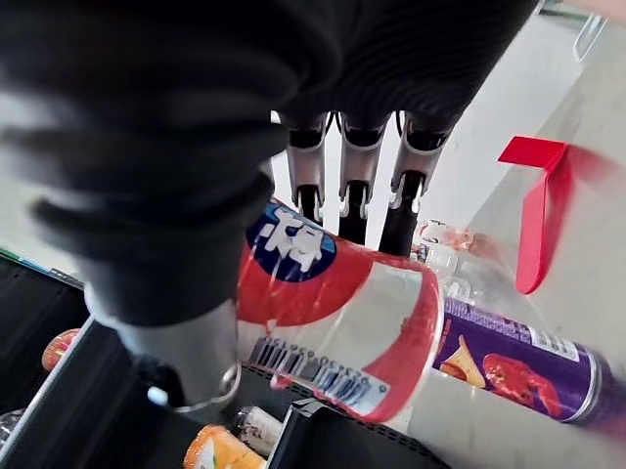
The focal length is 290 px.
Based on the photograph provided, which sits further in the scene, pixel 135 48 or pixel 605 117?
pixel 605 117

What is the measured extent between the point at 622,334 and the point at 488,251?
0.982ft

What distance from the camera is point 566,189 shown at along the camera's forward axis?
0.317 m

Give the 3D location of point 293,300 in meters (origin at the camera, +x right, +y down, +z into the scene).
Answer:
(-0.004, 0.017, 0.095)

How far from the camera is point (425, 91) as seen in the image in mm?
77

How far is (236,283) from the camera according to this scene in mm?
73

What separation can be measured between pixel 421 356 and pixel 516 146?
392mm

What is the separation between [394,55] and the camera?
0.066 meters

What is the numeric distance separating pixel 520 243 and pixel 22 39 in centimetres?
44.4

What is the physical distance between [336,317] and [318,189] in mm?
83

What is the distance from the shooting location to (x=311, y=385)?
97 mm

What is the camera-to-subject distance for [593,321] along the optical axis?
0.219 metres

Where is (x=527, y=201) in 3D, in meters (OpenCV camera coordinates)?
(0.286, -0.058, 0.380)

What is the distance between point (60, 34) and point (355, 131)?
0.110 meters

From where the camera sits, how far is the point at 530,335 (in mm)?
197

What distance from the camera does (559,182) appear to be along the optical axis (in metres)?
0.336

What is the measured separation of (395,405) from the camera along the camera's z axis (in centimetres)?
9.6

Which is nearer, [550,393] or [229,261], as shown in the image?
[229,261]

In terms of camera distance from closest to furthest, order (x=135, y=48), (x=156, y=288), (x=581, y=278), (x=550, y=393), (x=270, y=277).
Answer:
1. (x=135, y=48)
2. (x=156, y=288)
3. (x=270, y=277)
4. (x=550, y=393)
5. (x=581, y=278)

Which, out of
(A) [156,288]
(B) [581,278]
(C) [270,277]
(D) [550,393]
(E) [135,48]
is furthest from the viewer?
(B) [581,278]

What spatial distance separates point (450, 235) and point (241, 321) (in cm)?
59.6

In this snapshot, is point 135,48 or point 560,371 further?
point 560,371

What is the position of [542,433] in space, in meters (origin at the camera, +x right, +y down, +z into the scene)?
(0.184, 0.145, 0.226)
